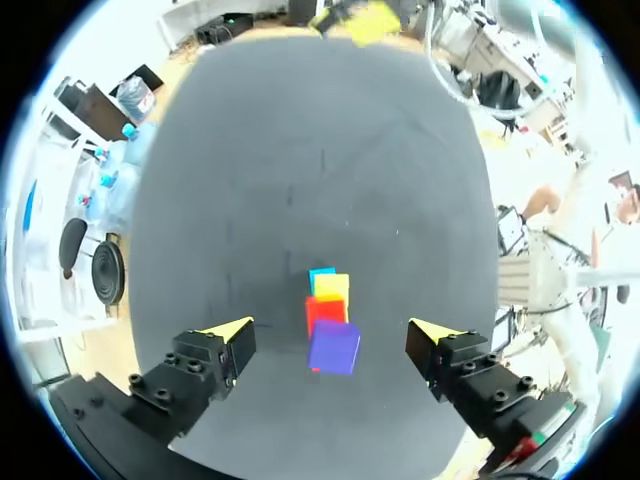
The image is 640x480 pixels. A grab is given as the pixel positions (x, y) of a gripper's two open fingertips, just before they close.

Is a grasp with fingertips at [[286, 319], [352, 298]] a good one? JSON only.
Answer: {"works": false, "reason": "slips"}

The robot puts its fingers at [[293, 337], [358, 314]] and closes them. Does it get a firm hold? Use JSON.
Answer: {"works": true}

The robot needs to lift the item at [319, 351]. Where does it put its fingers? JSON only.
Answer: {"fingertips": [[293, 334], [362, 338]]}

